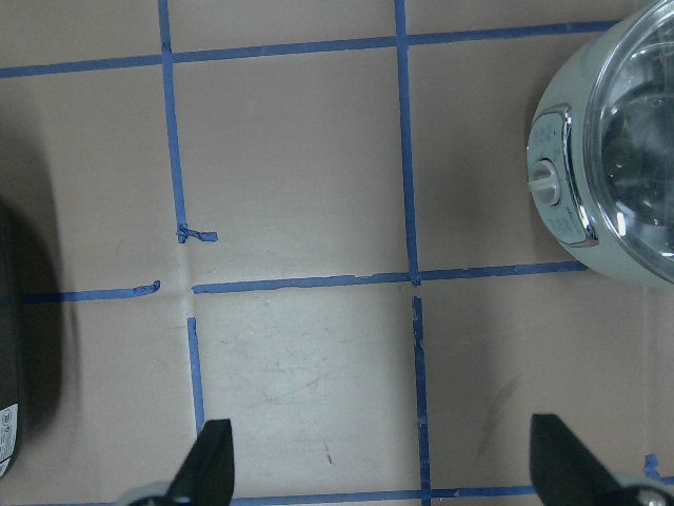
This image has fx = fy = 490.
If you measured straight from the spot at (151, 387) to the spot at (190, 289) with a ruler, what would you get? 11.7cm
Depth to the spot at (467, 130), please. 49.3cm
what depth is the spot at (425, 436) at 52.2cm
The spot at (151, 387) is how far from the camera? 52.7cm
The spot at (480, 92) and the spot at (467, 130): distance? 4.0cm
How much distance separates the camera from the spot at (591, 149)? 36.2cm
